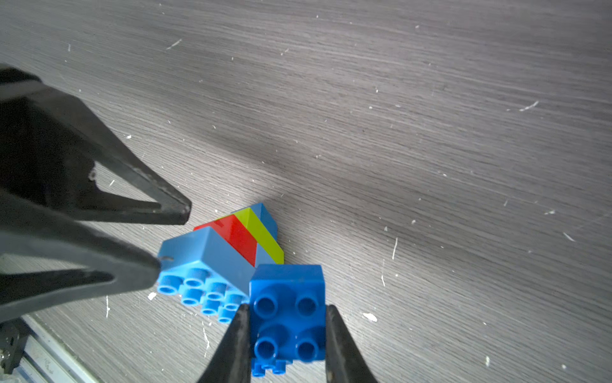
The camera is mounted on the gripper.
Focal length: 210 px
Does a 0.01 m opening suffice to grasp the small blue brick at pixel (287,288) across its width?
no
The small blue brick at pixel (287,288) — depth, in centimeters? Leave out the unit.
8.2
